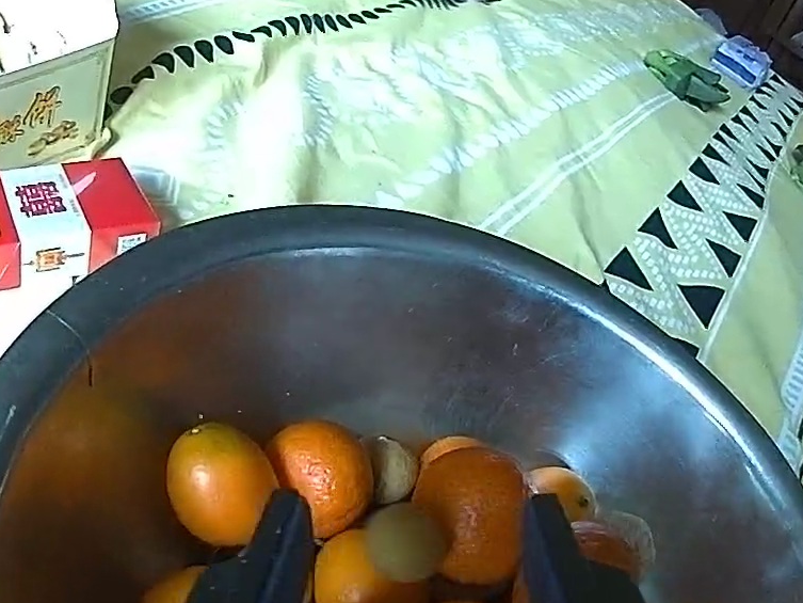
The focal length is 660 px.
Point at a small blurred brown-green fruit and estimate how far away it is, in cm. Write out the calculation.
Pixel: (407, 541)
Edge pixels: (364, 542), (445, 542)
Size in the image = 445 − 364 = 81 px
Actual size ≈ 2.0 cm
Depth = focal length × actual size / size in the image = 660 × 2.0 / 81 = 16.3 cm
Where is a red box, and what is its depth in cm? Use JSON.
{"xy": [48, 237], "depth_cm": 21.7}
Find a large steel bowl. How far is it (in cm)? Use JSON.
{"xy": [427, 317], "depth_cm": 23.7}
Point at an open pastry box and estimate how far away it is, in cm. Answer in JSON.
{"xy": [0, 114], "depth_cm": 23.4}
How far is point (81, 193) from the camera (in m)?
0.241
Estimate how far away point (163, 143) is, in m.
0.321
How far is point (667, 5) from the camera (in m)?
1.045
